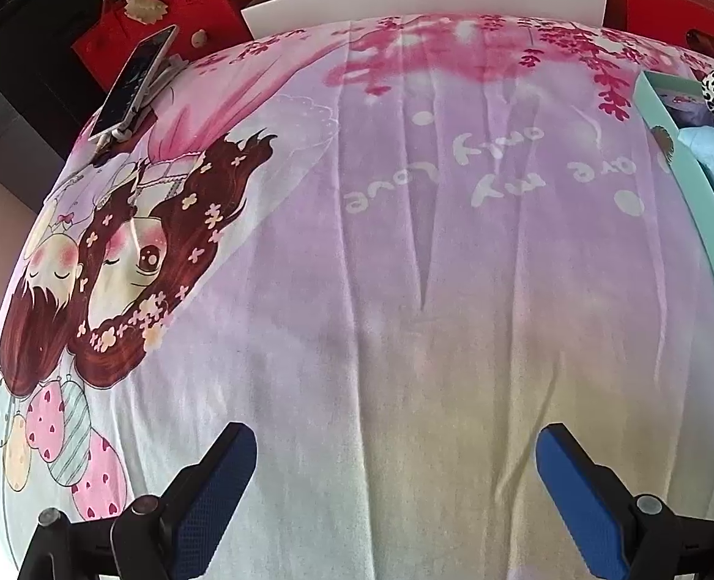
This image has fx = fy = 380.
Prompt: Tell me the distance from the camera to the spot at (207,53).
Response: Estimated at 41 cm.

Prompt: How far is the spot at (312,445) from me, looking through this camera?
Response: Depth: 15 cm.

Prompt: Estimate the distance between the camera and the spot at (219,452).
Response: 9 cm or so.

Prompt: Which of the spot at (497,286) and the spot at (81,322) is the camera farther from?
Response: The spot at (81,322) lies farther out.

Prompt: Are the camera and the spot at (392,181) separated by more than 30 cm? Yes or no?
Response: no

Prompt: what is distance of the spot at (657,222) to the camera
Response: The spot at (657,222) sits about 15 cm away.

